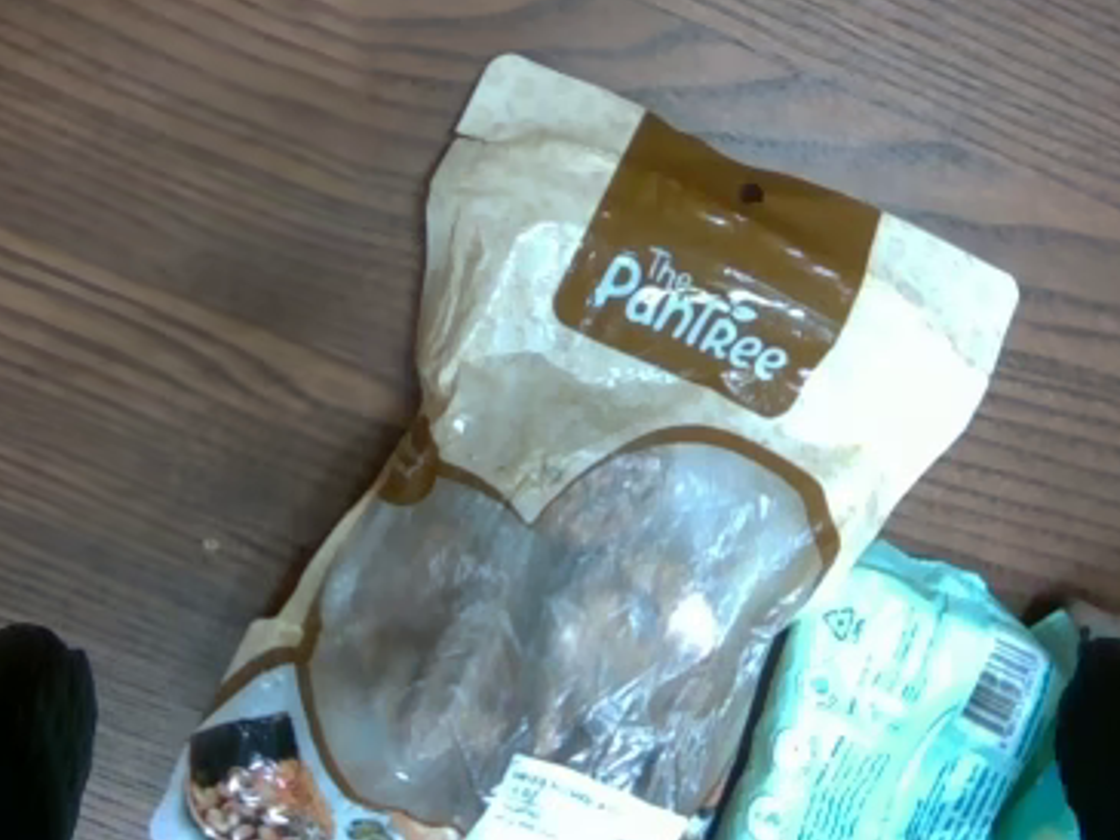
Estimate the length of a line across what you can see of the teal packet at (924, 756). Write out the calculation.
Real size ~ 7.1 cm
Endpoints: (769, 701), (1012, 788)
Size in pixels = sqrt((1012 - 769)**2 + (788 - 701)**2) = 258 px
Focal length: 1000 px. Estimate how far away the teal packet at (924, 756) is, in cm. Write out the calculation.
Distance = focal length * real size / size in pixels = 1000 * 7.1 / 258 = 27.5 cm
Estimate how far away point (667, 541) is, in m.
0.25
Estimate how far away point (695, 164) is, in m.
0.26
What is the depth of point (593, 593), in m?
0.24
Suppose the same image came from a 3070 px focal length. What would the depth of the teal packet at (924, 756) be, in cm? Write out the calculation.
Distance = focal length * real size / size in pixels = 3070 * 7.1 / 258 = 84.5 cm
